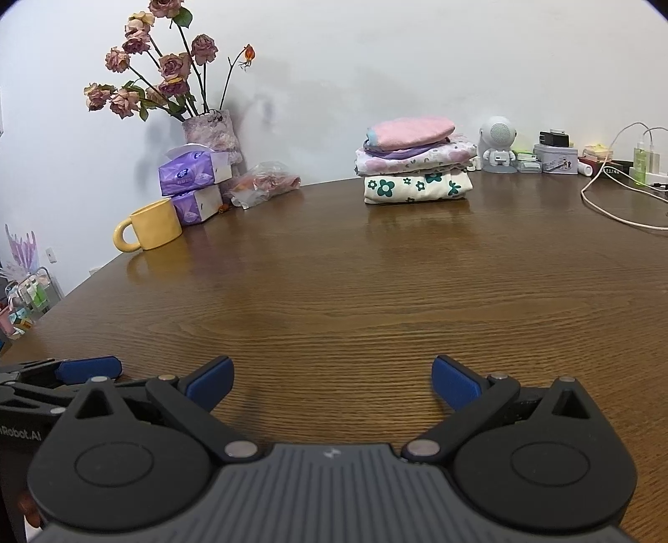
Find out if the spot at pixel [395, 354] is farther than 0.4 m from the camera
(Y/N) N.
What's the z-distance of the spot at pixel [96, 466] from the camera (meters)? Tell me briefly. Around 0.039 m.
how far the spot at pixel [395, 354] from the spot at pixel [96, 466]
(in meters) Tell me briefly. Approximately 0.172 m.
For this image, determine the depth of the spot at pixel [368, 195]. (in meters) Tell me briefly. It's roughly 0.461 m from the lens.
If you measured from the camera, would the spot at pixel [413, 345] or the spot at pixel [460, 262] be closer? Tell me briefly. The spot at pixel [413, 345] is in front.
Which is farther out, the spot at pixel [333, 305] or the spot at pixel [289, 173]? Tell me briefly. The spot at pixel [289, 173] is further away.
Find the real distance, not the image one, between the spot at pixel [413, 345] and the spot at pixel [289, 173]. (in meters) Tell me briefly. Approximately 0.602 m.
